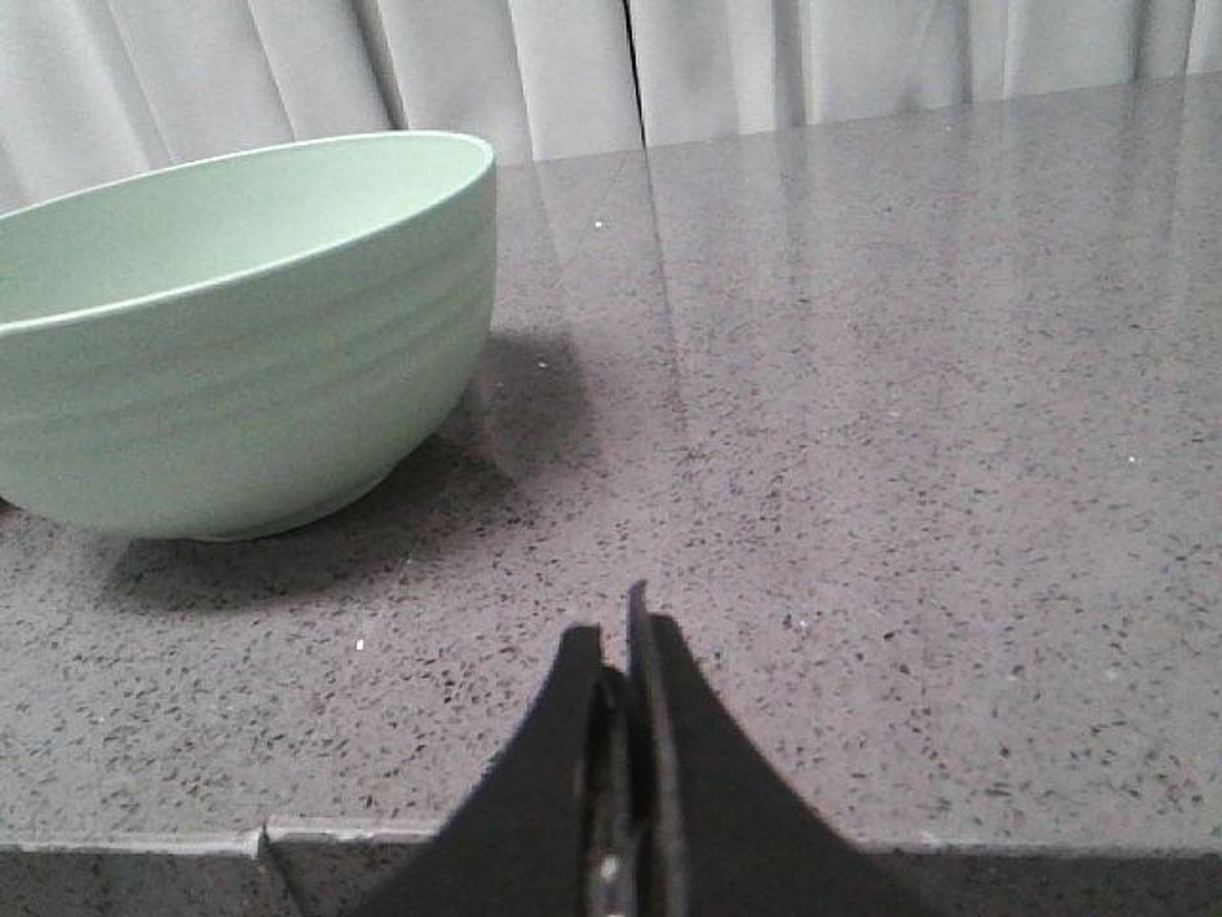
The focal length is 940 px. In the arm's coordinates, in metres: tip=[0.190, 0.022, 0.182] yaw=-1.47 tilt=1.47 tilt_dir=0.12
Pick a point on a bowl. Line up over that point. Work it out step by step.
Bowl: pixel (231, 344)
Where the gripper would land: below the picture
Error right in the picture ~ -0.091 m
Error up in the picture ~ 0.122 m
Picture right, in the arm's axes = (cos(yaw), sin(yaw)) = (cos(-1.47), sin(-1.47)) = (0.101, -0.995)
Picture up, in the arm's axes = (-sin(yaw), cos(yaw)) = (0.995, 0.101)
Move = error right * picture right + error up * picture up = -0.091 * (0.101, -0.995) + 0.122 * (0.995, 0.101) = (0.112, 0.103) m
New position = tip + move = (0.190, 0.022) + (0.112, 0.103) = (0.302, 0.125) m
Distance to move = sqrt(0.112**2 + 0.103**2) = 0.152 m
Lined up before moving (within 0.02 m)? 0.152 >= 0.02, so no
